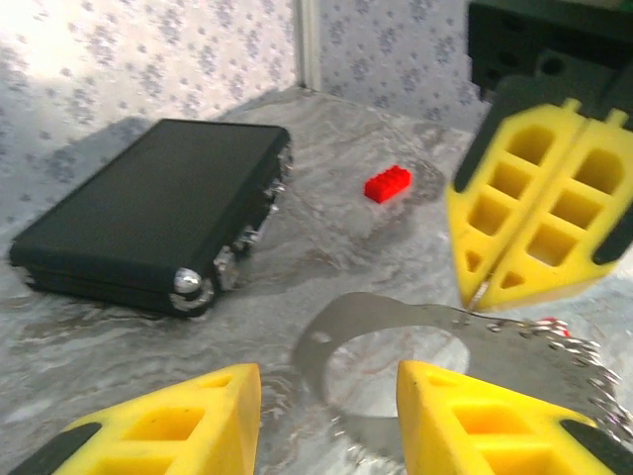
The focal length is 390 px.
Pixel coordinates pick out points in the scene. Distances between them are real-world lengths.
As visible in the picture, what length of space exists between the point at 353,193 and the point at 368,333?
0.226 meters

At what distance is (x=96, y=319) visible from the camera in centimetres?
38.0

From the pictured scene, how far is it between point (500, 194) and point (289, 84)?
2.749ft

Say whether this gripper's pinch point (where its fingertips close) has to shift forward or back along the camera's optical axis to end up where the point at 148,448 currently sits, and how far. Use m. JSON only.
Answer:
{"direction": "back", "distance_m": 0.034}

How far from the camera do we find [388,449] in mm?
285

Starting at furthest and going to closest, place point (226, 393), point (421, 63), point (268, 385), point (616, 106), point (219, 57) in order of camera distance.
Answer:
point (421, 63)
point (219, 57)
point (268, 385)
point (616, 106)
point (226, 393)

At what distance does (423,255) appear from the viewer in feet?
1.439

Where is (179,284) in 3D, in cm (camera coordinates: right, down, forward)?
(-12.0, 3.9, 32.8)

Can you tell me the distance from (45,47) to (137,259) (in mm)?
334

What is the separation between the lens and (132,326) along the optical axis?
373 mm

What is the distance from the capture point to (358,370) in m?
0.335

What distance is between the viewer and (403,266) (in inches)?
16.81

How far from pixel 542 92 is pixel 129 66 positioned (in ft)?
1.985

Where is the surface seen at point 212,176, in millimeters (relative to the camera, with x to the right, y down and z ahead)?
(-125, -70, 443)

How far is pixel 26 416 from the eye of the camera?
0.309 meters

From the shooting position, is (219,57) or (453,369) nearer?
(453,369)

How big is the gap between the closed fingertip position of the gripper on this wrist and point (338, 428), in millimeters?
235

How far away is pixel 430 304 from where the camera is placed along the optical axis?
0.385 metres

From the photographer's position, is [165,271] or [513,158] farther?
[165,271]

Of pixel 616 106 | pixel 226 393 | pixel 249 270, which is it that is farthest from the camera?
pixel 249 270

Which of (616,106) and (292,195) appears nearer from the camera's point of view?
(616,106)

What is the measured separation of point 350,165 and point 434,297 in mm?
266

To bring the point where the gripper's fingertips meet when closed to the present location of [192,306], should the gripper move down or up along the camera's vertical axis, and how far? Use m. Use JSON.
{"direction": "down", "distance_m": 0.025}

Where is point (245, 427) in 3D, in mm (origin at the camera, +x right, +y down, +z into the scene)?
(-16, 39, 80)

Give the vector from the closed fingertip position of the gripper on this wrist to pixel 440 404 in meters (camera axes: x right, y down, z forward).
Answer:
(0.020, -0.005, -0.024)

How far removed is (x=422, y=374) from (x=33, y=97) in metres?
0.587

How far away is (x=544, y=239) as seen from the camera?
0.370 feet
